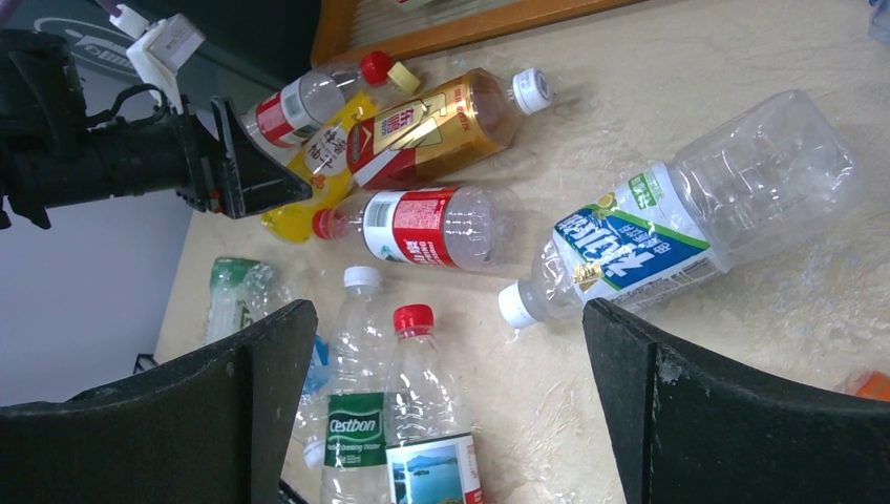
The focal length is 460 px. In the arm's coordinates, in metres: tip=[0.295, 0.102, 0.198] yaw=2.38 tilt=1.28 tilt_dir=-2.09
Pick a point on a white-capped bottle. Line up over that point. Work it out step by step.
White-capped bottle: pixel (758, 184)
Where the gripper would land: (636, 349)
Offset right in the picture ≈ 0.084 m
Offset up in the picture ≈ 0.064 m
Picture right, in the arm's axes = (cos(yaw), sin(yaw)) = (cos(2.38), sin(2.38)) = (-0.724, 0.690)
Picture up, in the arm's axes = (-sin(yaw), cos(yaw)) = (-0.690, -0.724)
Move = offset right * picture right + offset up * picture up = 0.084 * (-0.724, 0.690) + 0.064 * (-0.690, -0.724) = (-0.105, 0.012) m
Target = tip + move = (0.295, 0.102) + (-0.105, 0.012) = (0.190, 0.114) m
Distance to move = sqrt((-0.105)^2 + 0.012^2) = 0.106 m
Lined up to begin with (within 0.02 m)? 0.106 >= 0.02, so no
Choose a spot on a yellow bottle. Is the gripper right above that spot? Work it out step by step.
Yellow bottle: pixel (316, 165)
Where the gripper would land: (636, 349)
Offset right in the picture ≈ -0.265 m
Offset up in the picture ≈ 0.192 m
Picture right, in the arm's axes = (cos(yaw), sin(yaw)) = (cos(2.38), sin(2.38)) = (-0.724, 0.690)
Picture up, in the arm's axes = (-sin(yaw), cos(yaw)) = (-0.690, -0.724)
Move = offset right * picture right + offset up * picture up = -0.265 * (-0.724, 0.690) + 0.192 * (-0.690, -0.724) = (0.059, -0.322) m
Target = tip + move = (0.295, 0.102) + (0.059, -0.322) = (0.354, -0.220) m
Distance to move = sqrt(0.059^2 + (-0.322)^2) = 0.327 m
Lined up (within 0.02 m)? 0.327 >= 0.02, so no
